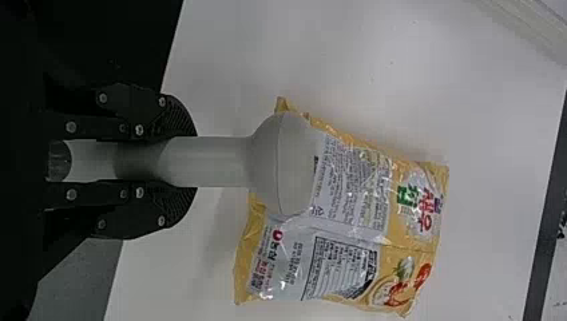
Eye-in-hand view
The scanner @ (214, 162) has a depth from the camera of 17.9 centimeters.
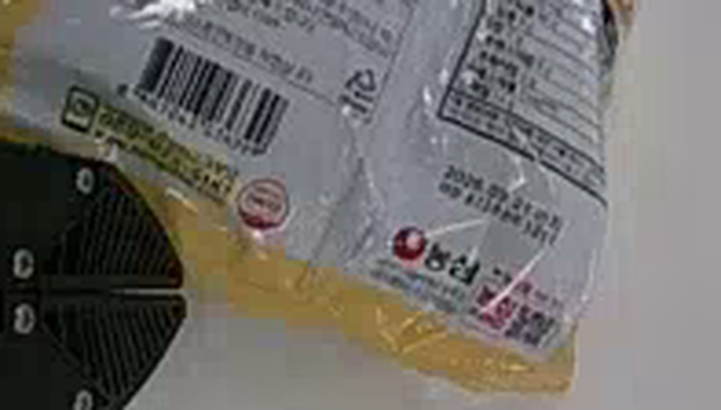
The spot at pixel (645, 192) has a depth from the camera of 32.2 centimeters.
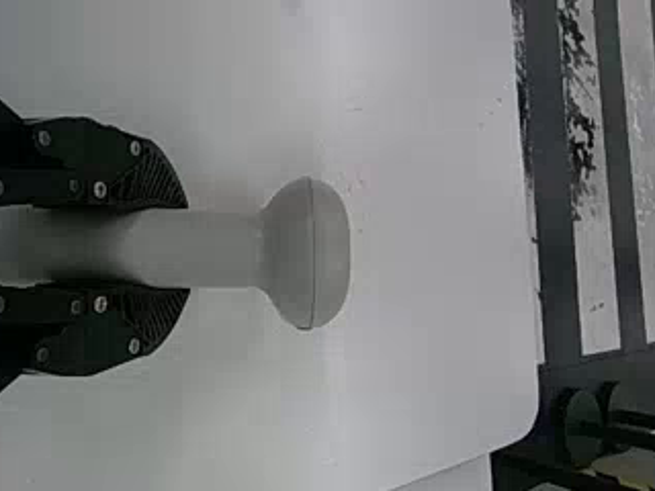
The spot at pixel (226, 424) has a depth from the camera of 24.5 centimeters.
